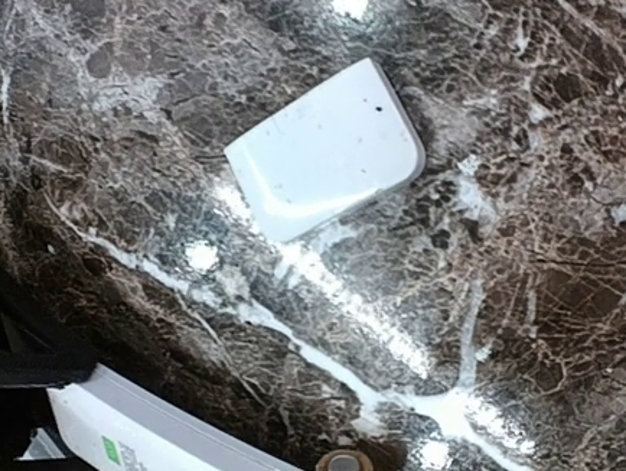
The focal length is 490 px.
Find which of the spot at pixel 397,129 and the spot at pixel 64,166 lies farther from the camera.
The spot at pixel 64,166.

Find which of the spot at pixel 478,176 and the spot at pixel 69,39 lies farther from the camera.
The spot at pixel 69,39.

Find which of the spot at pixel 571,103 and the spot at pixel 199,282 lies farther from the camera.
The spot at pixel 199,282.

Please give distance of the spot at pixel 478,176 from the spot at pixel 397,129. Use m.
0.027 m.

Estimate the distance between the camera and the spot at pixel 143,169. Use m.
0.181 m.

